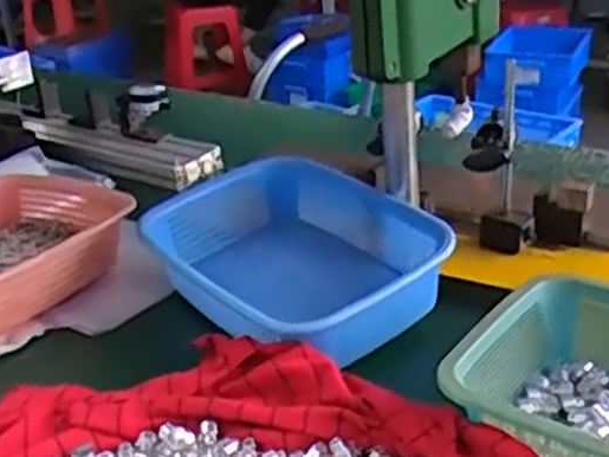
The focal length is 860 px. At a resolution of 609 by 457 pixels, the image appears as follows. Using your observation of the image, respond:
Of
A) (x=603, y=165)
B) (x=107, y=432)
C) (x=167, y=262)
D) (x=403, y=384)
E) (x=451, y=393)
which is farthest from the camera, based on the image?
(x=603, y=165)

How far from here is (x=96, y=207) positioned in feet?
3.340

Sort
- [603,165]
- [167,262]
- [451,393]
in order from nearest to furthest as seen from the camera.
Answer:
[451,393] → [167,262] → [603,165]

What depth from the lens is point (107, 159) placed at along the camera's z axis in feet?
3.852

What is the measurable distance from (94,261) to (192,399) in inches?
10.23

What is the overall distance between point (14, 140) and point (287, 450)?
720mm

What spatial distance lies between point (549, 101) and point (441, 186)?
72.30 inches

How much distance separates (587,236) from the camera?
0.864 metres

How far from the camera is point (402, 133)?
2.645 feet

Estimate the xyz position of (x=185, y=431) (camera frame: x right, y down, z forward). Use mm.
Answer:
(-88, 149, 635)

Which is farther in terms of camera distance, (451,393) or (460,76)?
(460,76)

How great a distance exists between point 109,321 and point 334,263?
0.762 ft

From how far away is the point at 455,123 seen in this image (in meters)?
0.878

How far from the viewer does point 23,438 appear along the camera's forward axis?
642mm

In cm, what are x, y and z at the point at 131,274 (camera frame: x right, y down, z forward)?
(-17.8, 4.7, 88.8)

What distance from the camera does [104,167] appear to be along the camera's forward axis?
117.9 centimetres

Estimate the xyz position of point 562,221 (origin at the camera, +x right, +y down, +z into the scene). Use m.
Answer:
(0.254, -0.006, 0.848)

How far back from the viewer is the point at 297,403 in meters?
0.652

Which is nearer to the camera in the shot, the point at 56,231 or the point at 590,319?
the point at 590,319

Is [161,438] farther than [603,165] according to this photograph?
No

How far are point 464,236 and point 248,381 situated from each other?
0.314m

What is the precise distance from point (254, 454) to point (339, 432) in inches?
2.47

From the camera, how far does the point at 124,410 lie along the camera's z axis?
662 millimetres
